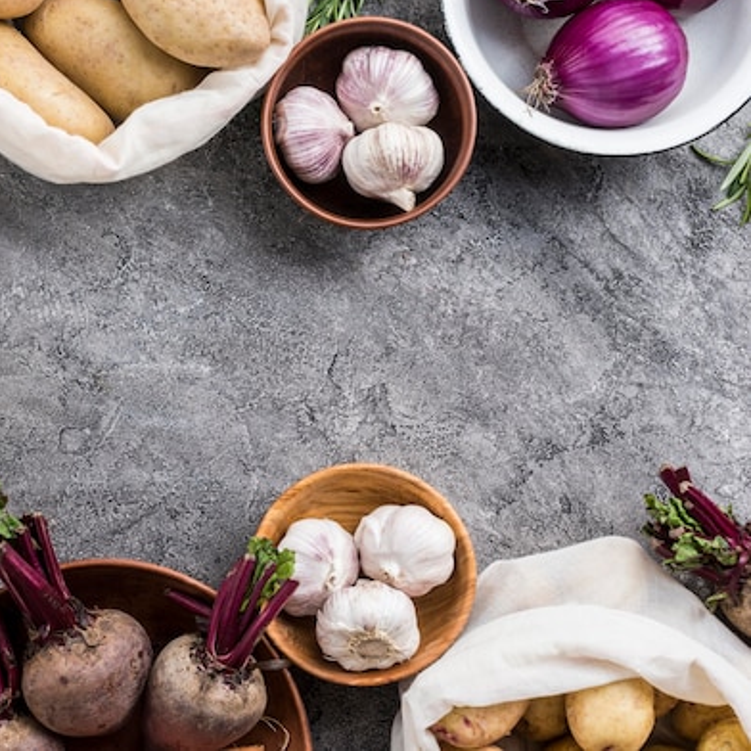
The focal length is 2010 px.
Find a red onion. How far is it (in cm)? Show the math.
Location: (614, 64)
Edges: (527, 96), (684, 37)
Size in pixels = √((684 − 527)² + (96 − 37)²) = 168 px
True size ≈ 8.9 cm
Distance = focal length × true size / size in pixels = 2010 × 8.9 / 168 = 106.5 cm
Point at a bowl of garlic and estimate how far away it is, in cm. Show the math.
Location: (370, 573)
Edges: (359, 462), (380, 684)
Size in pixels = √((380 − 359)² + (684 − 462)²) = 223 px
True size ≈ 11.8 cm
Distance = focal length × true size / size in pixels = 2010 × 11.8 / 223 = 106.4 cm
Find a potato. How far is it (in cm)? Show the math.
Location: (106, 52)
Edges: (35, 10), (184, 91)
Size in pixels = √((184 − 35)² + (91 − 10)²) = 170 px
True size ≈ 8.9 cm
Distance = focal length × true size / size in pixels = 2010 × 8.9 / 170 = 105.2 cm
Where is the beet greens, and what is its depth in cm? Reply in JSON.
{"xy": [27, 566], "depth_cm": 100.0}
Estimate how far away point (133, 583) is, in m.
1.073
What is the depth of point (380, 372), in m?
1.120
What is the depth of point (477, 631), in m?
1.064
